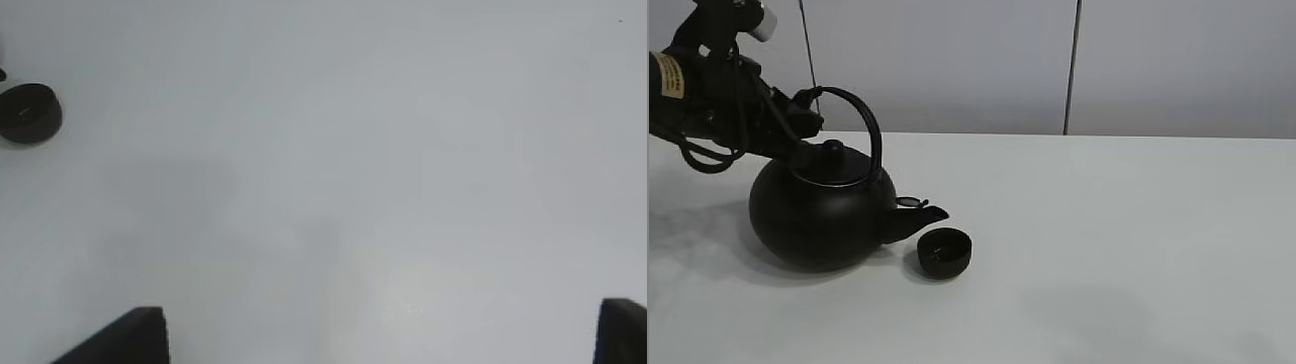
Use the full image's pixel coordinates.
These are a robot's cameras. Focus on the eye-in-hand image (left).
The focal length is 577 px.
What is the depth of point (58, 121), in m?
0.52
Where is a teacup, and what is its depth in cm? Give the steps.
Pixel: (28, 115)
Endpoints: (29, 83), (29, 145)
Size in pixels = 145 - 83 = 62 px
Real size ~ 5.8 cm
Depth = focal length * real size / size in pixels = 577 * 5.8 / 62 = 54.0 cm
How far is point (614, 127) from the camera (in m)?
0.56
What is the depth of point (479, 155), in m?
0.53
